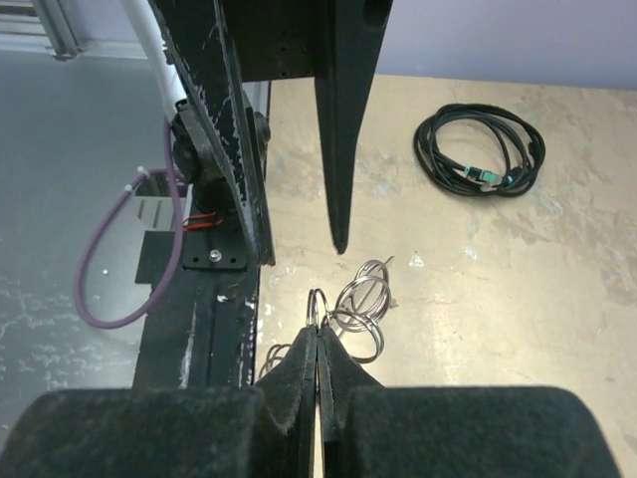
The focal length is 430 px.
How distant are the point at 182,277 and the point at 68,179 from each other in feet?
0.656

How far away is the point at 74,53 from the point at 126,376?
50.2 centimetres

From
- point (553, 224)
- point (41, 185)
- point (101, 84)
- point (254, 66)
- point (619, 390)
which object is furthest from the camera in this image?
point (101, 84)

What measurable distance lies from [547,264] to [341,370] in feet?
1.650

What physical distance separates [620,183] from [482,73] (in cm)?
27.1

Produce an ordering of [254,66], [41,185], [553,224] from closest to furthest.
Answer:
[254,66], [41,185], [553,224]

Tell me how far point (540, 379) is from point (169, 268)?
387 mm

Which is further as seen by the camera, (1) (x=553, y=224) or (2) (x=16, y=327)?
(1) (x=553, y=224)

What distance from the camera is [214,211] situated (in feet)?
1.629

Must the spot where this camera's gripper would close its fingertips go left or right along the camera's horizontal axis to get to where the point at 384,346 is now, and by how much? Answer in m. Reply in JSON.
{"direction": "right", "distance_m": 0.069}

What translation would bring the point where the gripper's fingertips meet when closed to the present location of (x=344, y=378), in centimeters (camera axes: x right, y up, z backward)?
(0.6, 0.0, 6.0)

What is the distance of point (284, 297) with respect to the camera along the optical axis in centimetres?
46.7

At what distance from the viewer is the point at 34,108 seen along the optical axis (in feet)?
1.905

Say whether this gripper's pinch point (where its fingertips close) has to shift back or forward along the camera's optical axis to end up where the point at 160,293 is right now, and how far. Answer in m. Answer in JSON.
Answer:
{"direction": "forward", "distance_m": 0.263}

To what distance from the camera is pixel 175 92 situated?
39.1 cm

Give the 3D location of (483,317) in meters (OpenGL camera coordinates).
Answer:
(0.182, -0.086, -0.472)

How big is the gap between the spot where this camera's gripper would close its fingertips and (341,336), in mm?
309

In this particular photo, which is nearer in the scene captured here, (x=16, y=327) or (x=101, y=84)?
(x=16, y=327)

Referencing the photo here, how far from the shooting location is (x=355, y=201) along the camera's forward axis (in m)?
0.543

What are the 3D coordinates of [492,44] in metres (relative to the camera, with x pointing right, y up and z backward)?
(0.269, 0.301, -0.666)

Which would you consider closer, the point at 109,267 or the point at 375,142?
the point at 109,267

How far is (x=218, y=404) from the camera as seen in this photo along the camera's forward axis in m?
0.033

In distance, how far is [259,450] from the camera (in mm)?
39

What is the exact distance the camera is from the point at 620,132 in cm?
65.3

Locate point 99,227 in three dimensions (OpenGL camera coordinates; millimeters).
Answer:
(-245, 13, -484)

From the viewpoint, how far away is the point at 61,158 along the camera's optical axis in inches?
21.13

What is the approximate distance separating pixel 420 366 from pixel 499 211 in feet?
0.784
